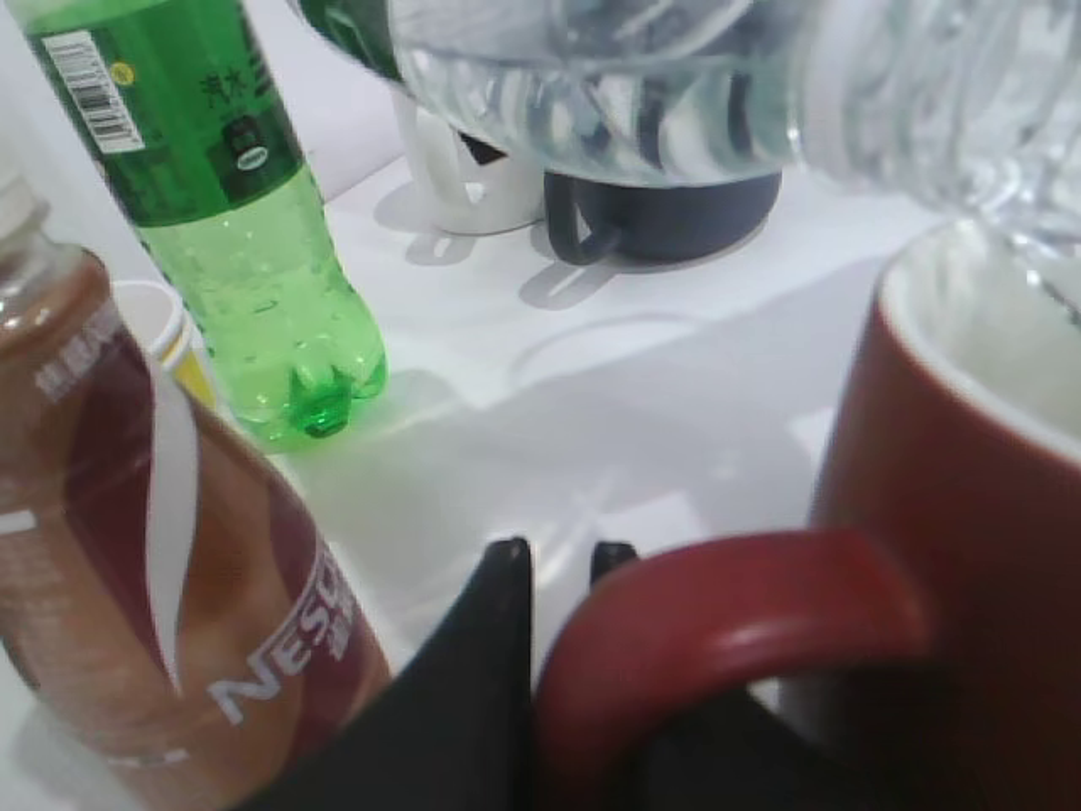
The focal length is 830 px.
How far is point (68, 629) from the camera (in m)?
0.135
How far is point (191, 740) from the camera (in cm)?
14.8
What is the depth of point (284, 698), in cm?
15.5
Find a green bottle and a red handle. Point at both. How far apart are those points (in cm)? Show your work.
Green bottle: pixel (162, 83), depth ~ 23.2 cm
Red handle: pixel (693, 624), depth ~ 6.6 cm
Gap across the image ~ 15.4 cm
Depth gap = 23.2 - 6.6 = 16.6 cm
Total distance = sqrt(gap across the image**2 + depth gap**2) = sqrt(15.4**2 + 16.6**2) = 22.6 cm
